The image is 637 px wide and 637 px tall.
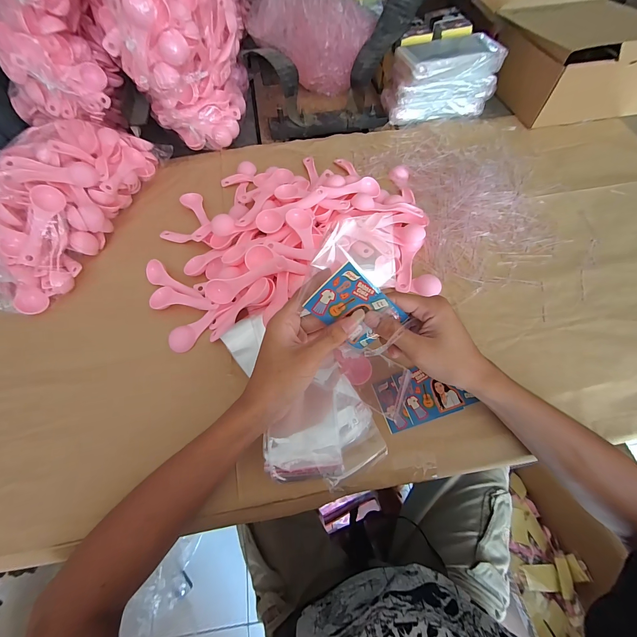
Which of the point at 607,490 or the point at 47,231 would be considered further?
the point at 47,231

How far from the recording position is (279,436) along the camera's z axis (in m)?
0.301

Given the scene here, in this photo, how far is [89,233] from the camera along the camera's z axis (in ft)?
1.441

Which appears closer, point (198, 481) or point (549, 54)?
point (198, 481)

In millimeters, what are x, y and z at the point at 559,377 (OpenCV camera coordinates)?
(289, 70, 347)

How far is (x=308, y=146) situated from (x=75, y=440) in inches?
23.71

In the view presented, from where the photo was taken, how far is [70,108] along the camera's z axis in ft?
1.621

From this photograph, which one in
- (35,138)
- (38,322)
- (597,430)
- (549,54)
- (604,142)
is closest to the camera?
(597,430)

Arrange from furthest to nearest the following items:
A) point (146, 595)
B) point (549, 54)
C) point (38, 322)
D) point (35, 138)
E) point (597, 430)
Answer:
point (146, 595)
point (549, 54)
point (35, 138)
point (38, 322)
point (597, 430)

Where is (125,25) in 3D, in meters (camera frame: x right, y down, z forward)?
(-0.259, -0.394, 0.388)

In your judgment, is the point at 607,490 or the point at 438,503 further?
the point at 438,503

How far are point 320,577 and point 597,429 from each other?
472mm

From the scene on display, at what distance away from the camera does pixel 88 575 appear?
239mm

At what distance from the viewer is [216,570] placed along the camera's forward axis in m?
0.987

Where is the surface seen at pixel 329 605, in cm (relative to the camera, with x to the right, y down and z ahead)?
(1.4, 35.8, 36.1)

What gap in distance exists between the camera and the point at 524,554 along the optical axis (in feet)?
2.982

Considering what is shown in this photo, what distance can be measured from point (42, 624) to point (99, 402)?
0.681ft

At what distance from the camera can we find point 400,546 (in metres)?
0.547

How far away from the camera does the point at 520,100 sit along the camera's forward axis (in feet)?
1.902

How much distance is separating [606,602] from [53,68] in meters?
0.938

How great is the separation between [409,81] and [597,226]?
410 mm

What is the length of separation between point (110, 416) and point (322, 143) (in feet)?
1.921

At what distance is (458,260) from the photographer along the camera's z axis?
1.374 ft
